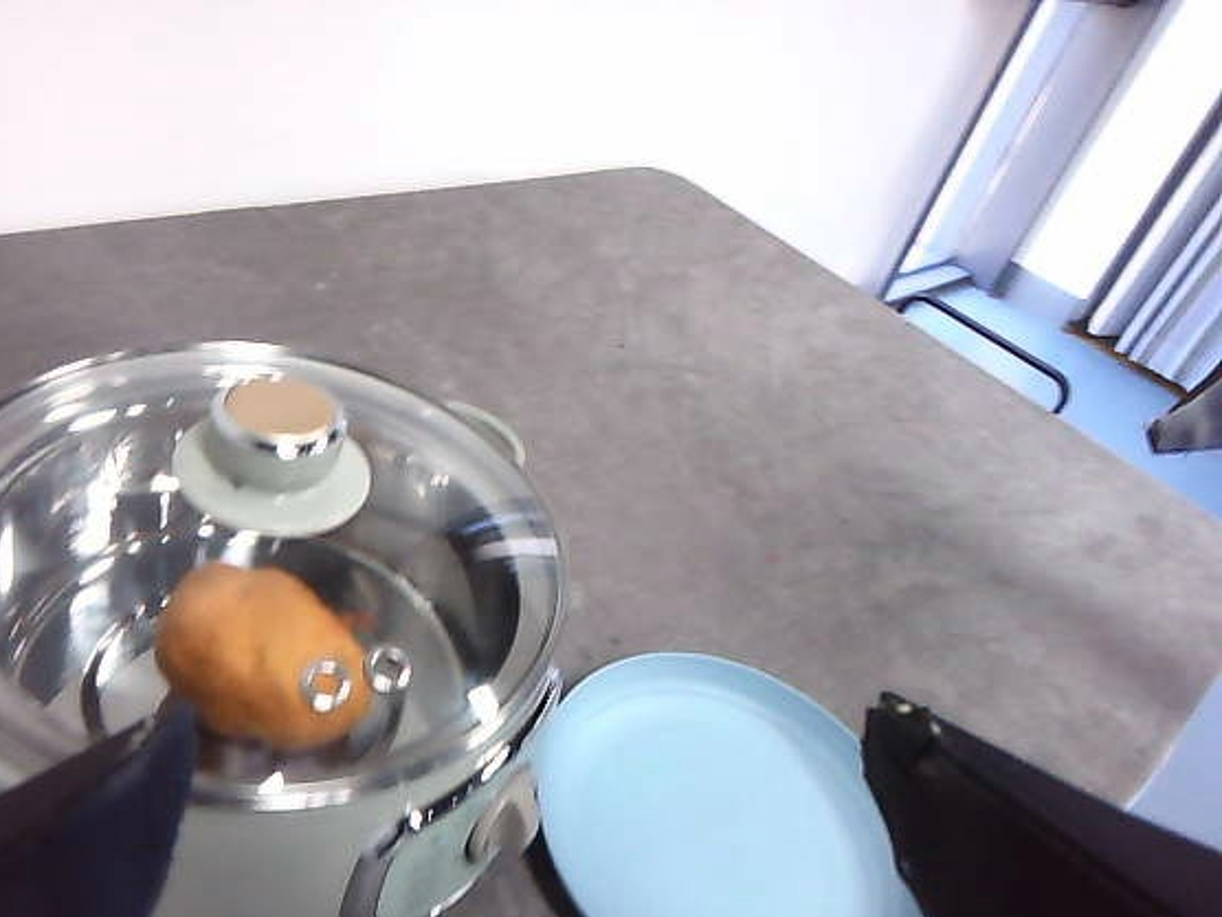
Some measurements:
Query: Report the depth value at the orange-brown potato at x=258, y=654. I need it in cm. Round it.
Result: around 38 centimeters
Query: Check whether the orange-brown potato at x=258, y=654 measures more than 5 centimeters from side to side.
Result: yes
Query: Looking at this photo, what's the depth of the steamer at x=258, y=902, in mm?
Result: around 333 millimeters
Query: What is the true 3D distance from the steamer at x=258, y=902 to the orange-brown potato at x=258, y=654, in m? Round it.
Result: around 0.09 meters
